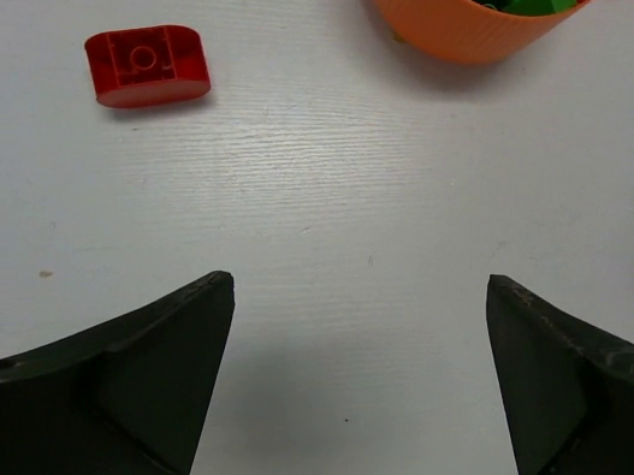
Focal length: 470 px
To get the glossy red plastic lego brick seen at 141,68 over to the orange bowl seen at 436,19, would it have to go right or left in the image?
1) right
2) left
1) right
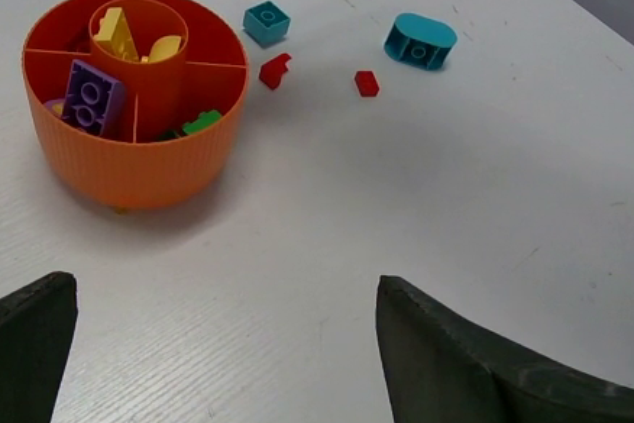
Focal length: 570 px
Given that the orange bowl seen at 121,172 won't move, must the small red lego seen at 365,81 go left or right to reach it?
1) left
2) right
1) left
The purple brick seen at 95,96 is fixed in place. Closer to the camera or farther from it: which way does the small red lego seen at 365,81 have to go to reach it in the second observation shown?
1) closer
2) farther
1) closer
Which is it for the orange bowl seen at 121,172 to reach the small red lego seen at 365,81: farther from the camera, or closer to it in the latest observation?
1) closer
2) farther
2) farther
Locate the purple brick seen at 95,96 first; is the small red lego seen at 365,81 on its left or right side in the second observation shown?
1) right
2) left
1) right
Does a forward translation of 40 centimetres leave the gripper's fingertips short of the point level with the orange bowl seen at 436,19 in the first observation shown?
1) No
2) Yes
1) No
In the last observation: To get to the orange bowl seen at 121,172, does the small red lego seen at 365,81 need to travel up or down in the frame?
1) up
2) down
2) down
